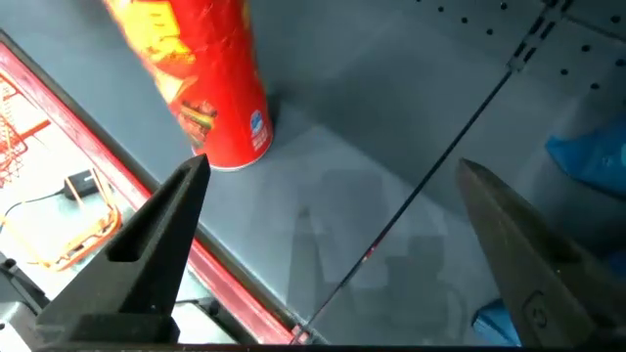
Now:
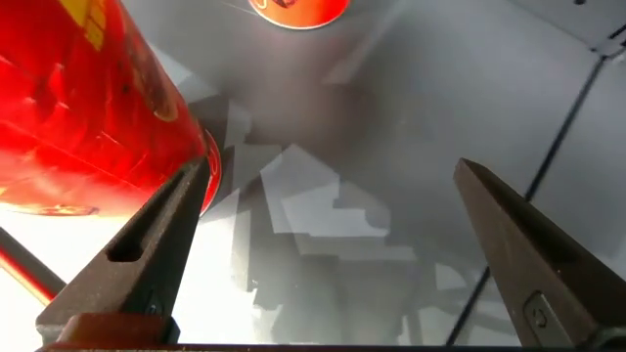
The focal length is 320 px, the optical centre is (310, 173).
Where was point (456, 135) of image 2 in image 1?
[409, 111]
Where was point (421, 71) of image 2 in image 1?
[388, 73]
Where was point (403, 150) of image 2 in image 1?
[371, 117]
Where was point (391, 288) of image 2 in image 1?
[353, 197]
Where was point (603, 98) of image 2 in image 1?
[520, 93]
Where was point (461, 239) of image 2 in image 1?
[405, 172]
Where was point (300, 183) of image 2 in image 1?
[299, 133]
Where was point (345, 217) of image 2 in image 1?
[327, 154]
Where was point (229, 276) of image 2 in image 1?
[246, 182]
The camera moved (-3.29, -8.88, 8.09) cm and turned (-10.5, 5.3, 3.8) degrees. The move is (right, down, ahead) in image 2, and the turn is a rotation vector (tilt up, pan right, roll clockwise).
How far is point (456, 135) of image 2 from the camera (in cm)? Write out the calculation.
In image 1: (409, 111)
Lens distortion: small
Without the rotation = (409, 111) rotated by (10.5, -5.3, -3.8) degrees = (375, 44)
Parallax in y = 44 - 135 = -91 px
Pixels from centre = 44 - 173 = -129 px
Depth = (focal length * move down - pixels from centre * move ahead) / parallax = (320 * (-8.88) - (-129) * 8.09) / (-91) = (-2841.6 - (-1043.61)) / (-91) = -1797.99 / (-91) = 19.8 cm
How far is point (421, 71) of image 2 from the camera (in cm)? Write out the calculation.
In image 1: (388, 73)
Lens distortion: small
Without the rotation = (388, 73) rotated by (10.5, -5.3, -3.8) degrees = (353, 2)
Parallax in y = 2 - 71 = -69 px
Pixels from centre = 2 - 173 = -171 px
Depth = (focal length * move down - pixels from centre * move ahead) / parallax = (320 * (-8.88) - (-171) * 8.09) / (-69) = (-2841.6 - (-1383.39)) / (-69) = -1458.21 / (-69) = 21.1 cm
